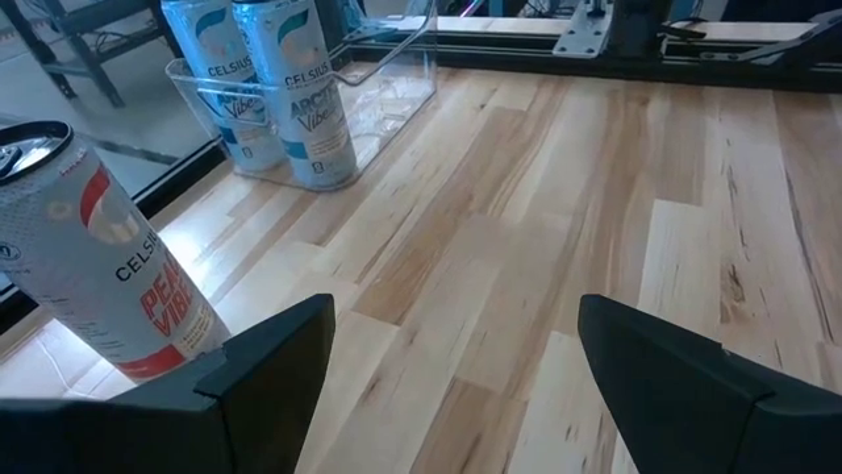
Along its own axes, the gripper should go toward the soda can at pixel [200, 20] by 0.181 m left and 0.103 m up.
Along its own axes, the gripper should go toward the pull-tab lid at pixel [36, 140] by 0.175 m left and 0.034 m up.
The fingertips would draw even with the soda can at pixel [200, 20] after a forward move of 0.262 m.
